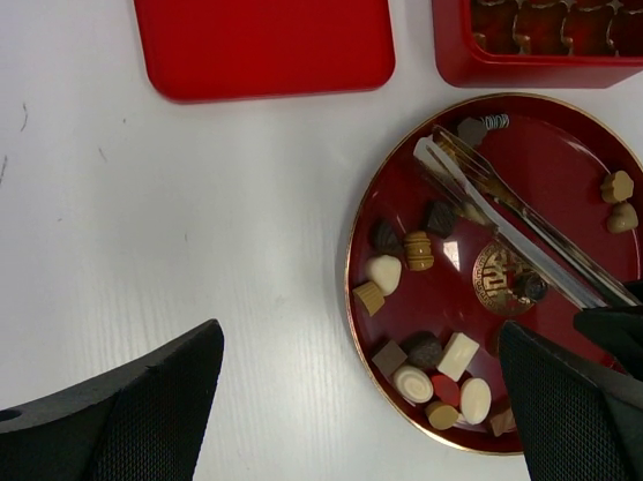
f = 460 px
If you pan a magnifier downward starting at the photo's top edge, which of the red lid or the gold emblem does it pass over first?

The red lid.

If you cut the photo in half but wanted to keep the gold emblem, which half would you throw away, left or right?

Left.

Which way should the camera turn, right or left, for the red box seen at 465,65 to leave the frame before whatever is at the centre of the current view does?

Left.

